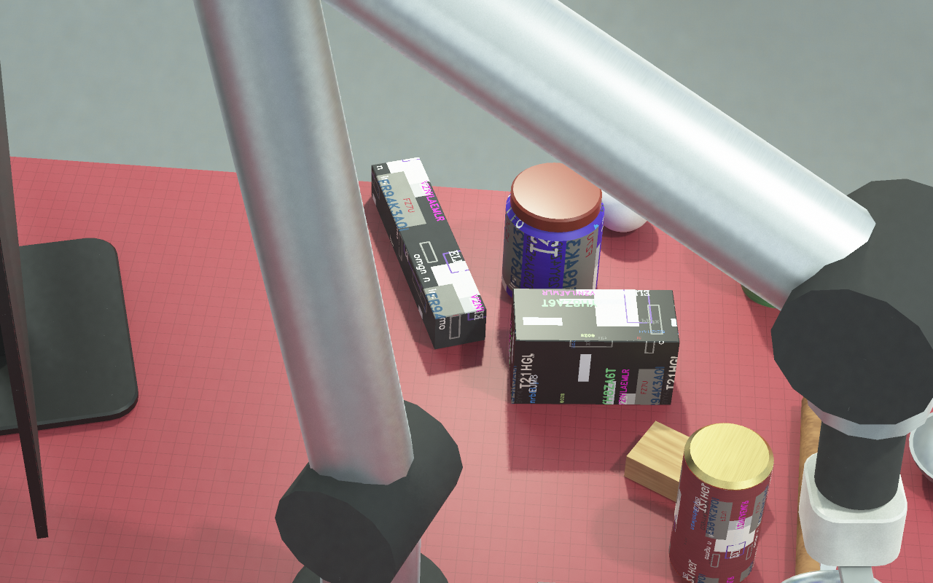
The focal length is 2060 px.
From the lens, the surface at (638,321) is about 1.67 meters away.
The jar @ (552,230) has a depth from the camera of 1.72 meters.
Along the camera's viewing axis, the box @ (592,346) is 1.66 meters out.
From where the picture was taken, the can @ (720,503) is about 1.50 meters away.
